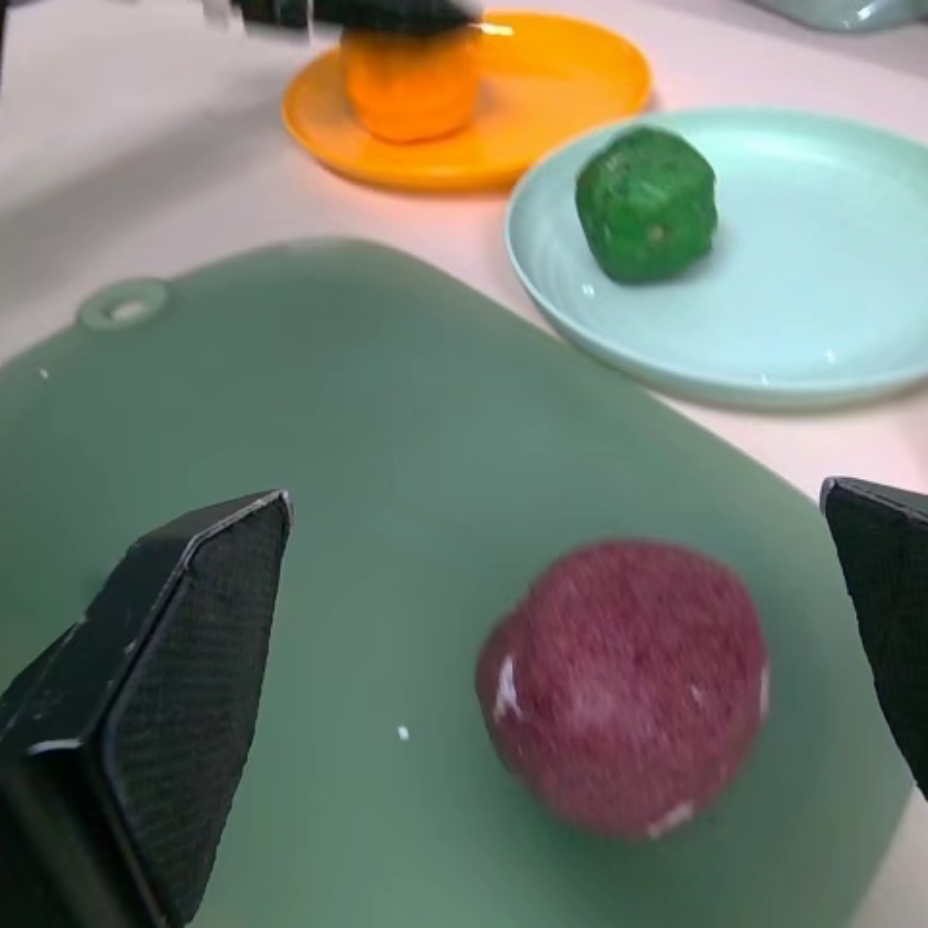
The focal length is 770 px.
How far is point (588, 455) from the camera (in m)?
0.245
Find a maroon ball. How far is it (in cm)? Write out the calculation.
Location: (627, 681)
Opposite edges: (528, 786), (737, 577)
Size in pixels = sqrt((737 - 528)^2 + (786 - 577)^2) = 296 px
Physical size: about 5.9 cm
Depth = focal length * physical size / size in pixels = 770 * 5.9 / 296 = 15.3 cm
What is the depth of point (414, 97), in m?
0.370
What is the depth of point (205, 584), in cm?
7.3
